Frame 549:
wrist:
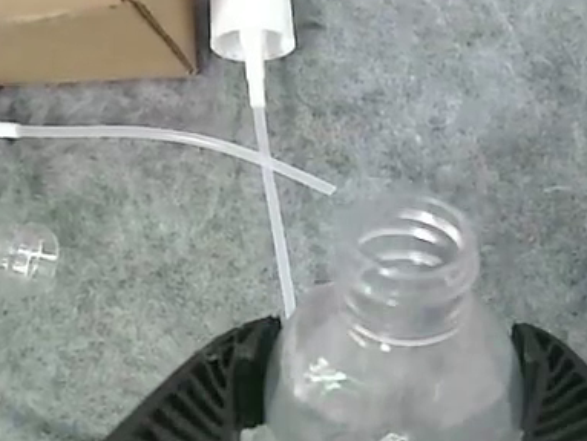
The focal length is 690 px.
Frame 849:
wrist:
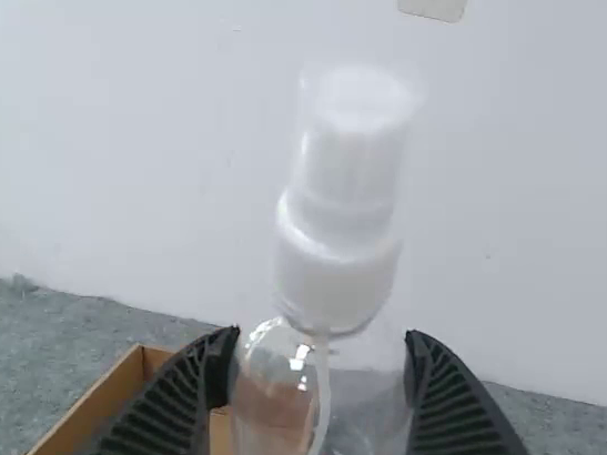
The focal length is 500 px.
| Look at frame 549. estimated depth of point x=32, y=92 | 22.8 cm. |
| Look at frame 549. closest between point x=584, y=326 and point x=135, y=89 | Point x=584, y=326. |
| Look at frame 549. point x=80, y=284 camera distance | 21.6 cm. |
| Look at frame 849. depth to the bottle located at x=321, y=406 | 11.3 cm. |
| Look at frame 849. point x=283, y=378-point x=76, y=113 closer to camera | Point x=283, y=378. |
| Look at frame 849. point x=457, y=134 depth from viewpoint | 44.8 cm. |
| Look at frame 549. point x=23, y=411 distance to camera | 21.1 cm. |
